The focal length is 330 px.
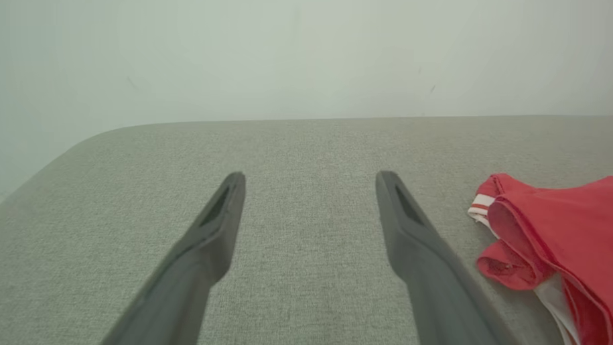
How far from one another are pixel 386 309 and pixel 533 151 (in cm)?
30.5

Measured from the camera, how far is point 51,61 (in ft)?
1.976

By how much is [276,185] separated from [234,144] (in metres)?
0.116

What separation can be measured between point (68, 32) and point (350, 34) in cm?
51.9

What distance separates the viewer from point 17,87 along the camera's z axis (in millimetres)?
621

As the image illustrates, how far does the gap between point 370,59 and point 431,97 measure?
0.156 m

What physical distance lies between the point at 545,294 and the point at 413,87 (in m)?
0.520

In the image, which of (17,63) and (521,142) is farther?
(17,63)

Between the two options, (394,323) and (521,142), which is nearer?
(394,323)

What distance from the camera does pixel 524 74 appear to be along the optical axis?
2.141 ft

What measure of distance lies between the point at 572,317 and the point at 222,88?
2.019 ft

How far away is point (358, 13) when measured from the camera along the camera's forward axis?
1.939 ft

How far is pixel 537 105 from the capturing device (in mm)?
687

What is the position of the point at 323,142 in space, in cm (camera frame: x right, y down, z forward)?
(2.3, -3.8, 40.9)

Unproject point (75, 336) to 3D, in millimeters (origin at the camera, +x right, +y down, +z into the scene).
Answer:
(-149, 106, 203)

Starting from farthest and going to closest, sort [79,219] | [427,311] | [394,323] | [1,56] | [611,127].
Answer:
[1,56] → [611,127] → [79,219] → [394,323] → [427,311]

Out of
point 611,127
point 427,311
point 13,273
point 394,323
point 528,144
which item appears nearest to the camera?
point 427,311

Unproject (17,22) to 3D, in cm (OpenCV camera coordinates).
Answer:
(-52.7, -27.4, 56.8)

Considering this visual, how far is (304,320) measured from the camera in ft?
0.686

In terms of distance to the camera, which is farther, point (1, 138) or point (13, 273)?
point (1, 138)

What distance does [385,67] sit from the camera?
64.1 centimetres

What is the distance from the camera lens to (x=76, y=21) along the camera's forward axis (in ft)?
1.879

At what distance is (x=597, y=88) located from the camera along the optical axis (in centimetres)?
67.0
